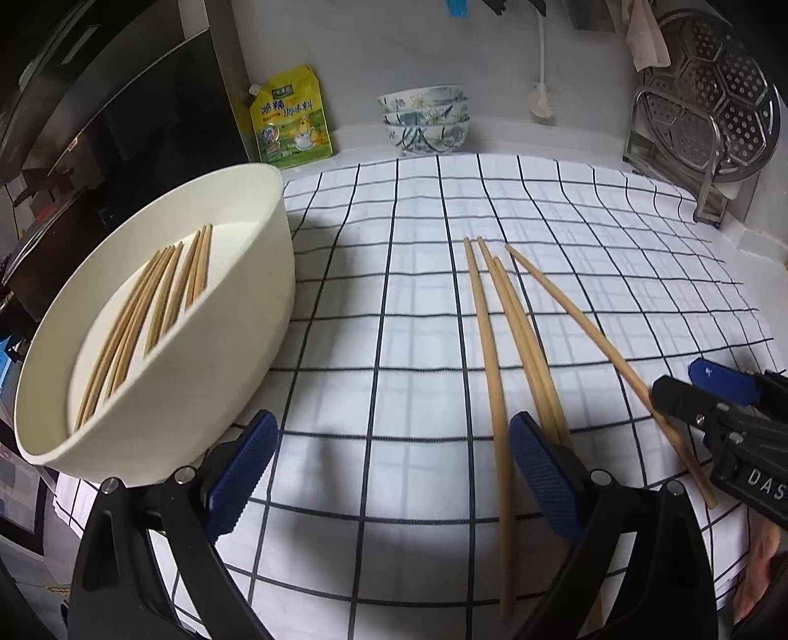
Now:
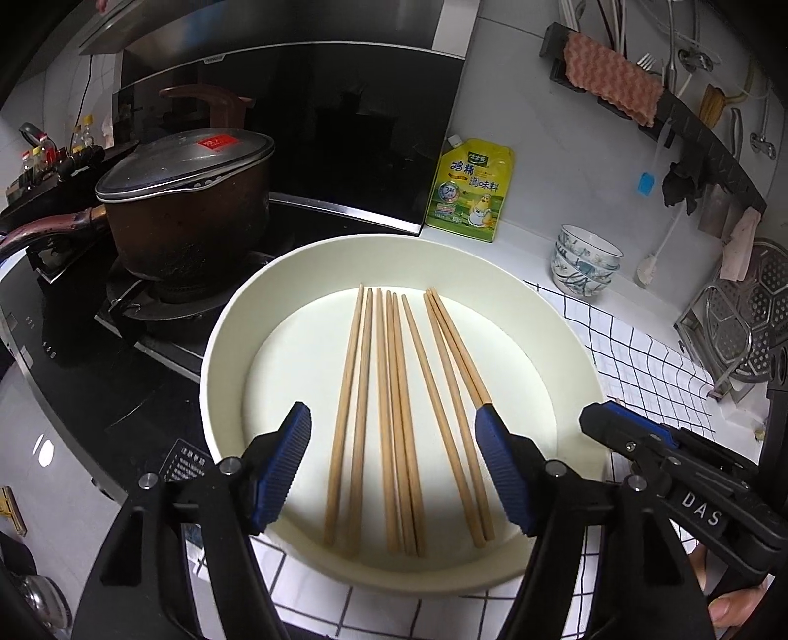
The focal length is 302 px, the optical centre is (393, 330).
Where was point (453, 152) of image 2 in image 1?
[258, 99]
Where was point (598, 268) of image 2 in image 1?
[425, 109]
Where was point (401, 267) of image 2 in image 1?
[175, 220]
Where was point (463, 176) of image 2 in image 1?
[275, 113]
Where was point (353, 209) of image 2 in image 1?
hidden
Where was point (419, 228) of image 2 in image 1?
hidden
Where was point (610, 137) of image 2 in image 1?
out of view
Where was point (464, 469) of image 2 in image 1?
hidden
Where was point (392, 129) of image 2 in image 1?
[191, 116]
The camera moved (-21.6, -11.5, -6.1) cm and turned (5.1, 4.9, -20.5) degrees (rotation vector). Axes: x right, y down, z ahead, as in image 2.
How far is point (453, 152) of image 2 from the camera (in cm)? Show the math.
In image 1: (258, 99)
Lens distortion: too large to triangulate
Depth ≈ 44.1 cm
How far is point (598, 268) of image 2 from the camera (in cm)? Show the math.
In image 1: (425, 109)
Lens distortion: too large to triangulate
Depth ≈ 37.6 cm
